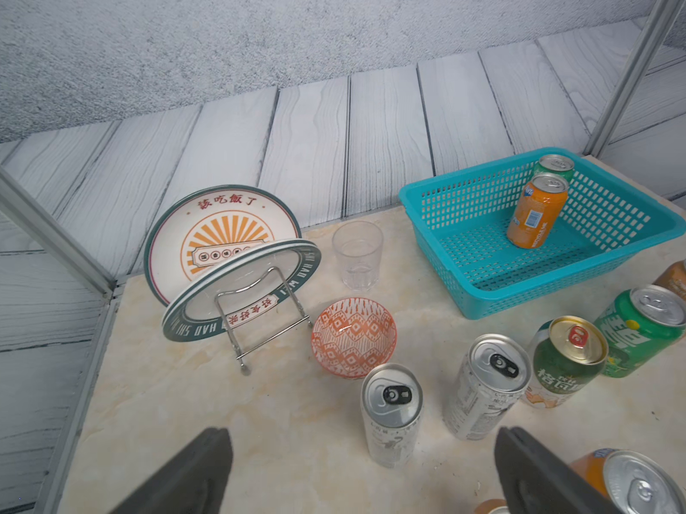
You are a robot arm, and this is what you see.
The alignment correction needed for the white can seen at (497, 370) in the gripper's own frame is 5 inches to the right and 4 inches down.
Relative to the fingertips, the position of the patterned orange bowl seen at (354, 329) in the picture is higher.
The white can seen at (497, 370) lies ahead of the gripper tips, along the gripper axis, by 5 inches.
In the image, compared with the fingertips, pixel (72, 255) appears higher.
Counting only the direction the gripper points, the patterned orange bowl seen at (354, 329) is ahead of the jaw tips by 11 inches.
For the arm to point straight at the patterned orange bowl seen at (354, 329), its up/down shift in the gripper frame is 7 inches down.
